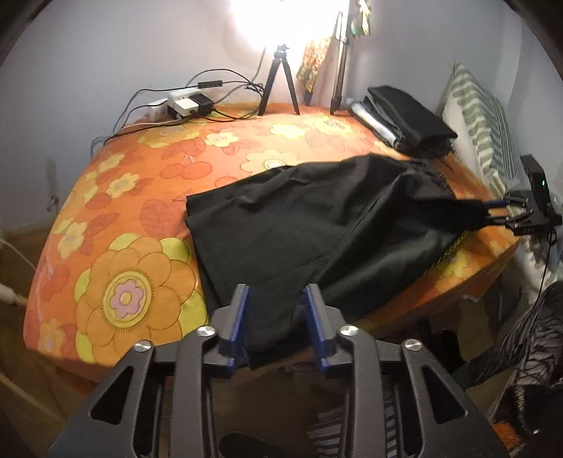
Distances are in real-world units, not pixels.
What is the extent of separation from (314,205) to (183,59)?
1.848ft

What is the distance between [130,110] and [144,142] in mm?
243

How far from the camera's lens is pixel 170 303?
177 millimetres

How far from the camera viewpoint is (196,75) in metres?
0.457

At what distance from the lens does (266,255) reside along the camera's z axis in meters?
0.216

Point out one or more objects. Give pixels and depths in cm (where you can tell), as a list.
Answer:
- orange flowered table (133, 247): 21.2 cm
- power strip (187, 102): 44.3 cm
- tripod (270, 83): 44.7 cm
- striped pillow (485, 120)

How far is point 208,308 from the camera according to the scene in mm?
175

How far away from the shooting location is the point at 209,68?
45.4 cm

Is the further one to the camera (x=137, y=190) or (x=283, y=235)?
(x=137, y=190)

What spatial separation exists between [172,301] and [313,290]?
14.1 cm

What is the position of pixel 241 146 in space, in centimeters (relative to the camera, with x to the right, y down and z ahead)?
(-6.5, -16.0, 37.0)

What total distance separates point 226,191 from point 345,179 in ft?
0.535

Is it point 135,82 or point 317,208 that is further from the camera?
point 135,82

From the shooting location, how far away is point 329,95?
60.5 cm

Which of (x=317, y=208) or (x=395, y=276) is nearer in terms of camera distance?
(x=395, y=276)

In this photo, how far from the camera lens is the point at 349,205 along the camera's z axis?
0.881 feet

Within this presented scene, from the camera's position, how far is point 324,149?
0.393 meters

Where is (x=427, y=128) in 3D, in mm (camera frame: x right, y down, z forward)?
(366, -260, 391)
